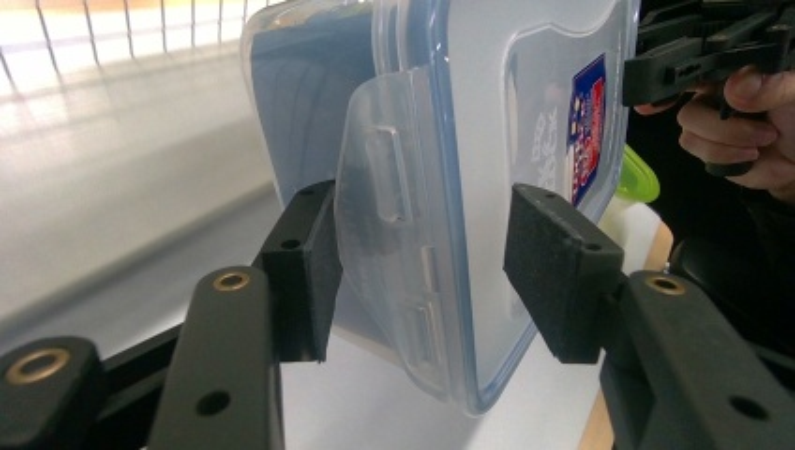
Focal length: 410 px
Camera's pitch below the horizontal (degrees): 44
